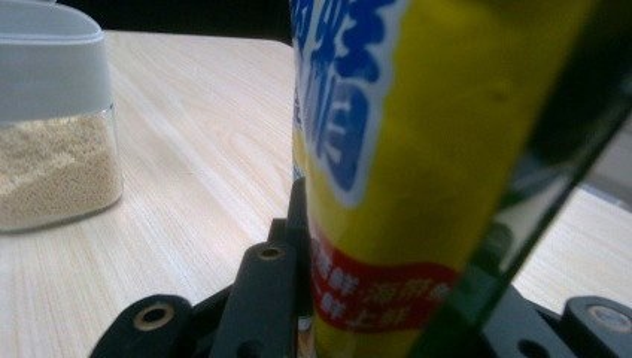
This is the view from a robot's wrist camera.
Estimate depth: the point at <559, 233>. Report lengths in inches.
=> 10.7 in.
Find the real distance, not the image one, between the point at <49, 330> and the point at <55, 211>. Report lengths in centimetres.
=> 6.7 cm.
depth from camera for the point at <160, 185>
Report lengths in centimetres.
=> 22.9 cm.
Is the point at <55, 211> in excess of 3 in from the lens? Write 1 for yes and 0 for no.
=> 1
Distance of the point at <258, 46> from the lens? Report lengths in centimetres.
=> 62.5 cm.
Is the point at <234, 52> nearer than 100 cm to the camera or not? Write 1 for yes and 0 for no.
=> 1
